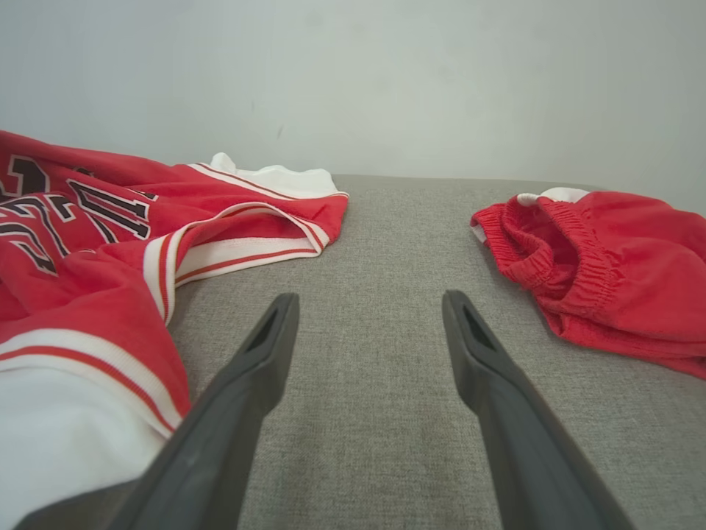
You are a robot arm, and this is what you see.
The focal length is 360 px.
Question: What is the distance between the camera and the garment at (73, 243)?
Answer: Approx. 22 centimetres

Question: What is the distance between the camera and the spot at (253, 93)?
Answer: Approx. 53 centimetres

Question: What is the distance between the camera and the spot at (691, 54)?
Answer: Approx. 44 centimetres

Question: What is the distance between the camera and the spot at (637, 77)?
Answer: Approx. 46 centimetres

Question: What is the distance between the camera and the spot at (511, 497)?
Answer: Approx. 6 centimetres

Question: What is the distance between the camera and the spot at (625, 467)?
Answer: Approx. 14 centimetres

